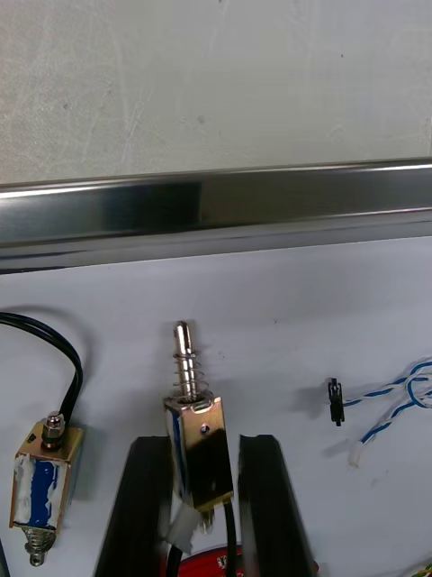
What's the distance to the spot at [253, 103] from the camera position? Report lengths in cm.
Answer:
approx. 10.1 centimetres
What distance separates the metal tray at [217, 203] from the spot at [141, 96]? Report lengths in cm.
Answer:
approx. 4.4 centimetres
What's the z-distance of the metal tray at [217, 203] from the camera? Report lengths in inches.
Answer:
approx. 3.0 inches
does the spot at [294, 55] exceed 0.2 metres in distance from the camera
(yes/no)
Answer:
no
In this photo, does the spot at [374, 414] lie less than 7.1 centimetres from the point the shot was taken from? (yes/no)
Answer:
no
